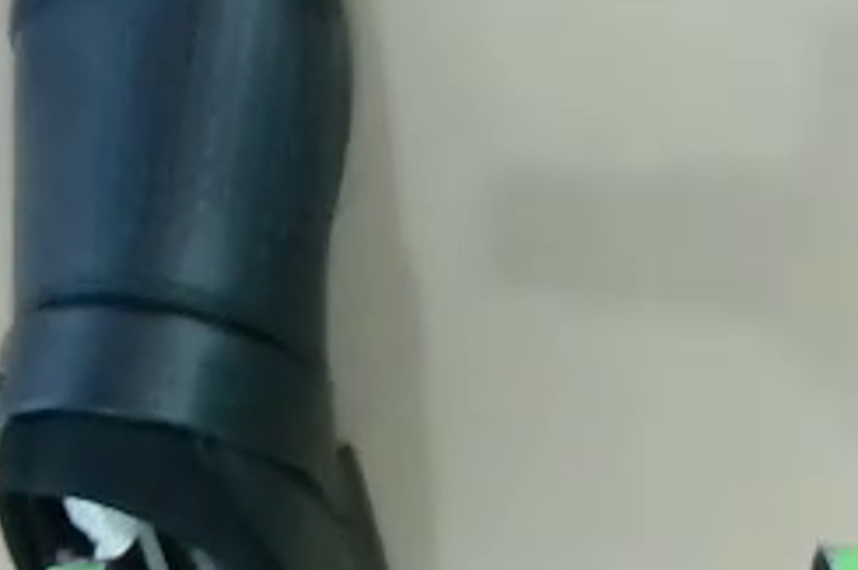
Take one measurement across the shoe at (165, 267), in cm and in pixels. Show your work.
True size ≈ 6.8 cm
Edges: (16, 279), (327, 255)
Apparent size = √((327 - 16)² + (279 - 255)²) = 312 px
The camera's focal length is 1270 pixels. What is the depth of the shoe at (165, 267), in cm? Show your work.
Depth = focal length · true size / apparent size = 1270 · 6.8 / 312 = 27.7 cm
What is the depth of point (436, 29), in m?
0.297
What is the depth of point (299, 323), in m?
0.270
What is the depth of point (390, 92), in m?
0.304
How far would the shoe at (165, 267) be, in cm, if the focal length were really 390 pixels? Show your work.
Depth = focal length · true size / apparent size = 390 · 6.8 / 312 = 8.5 cm
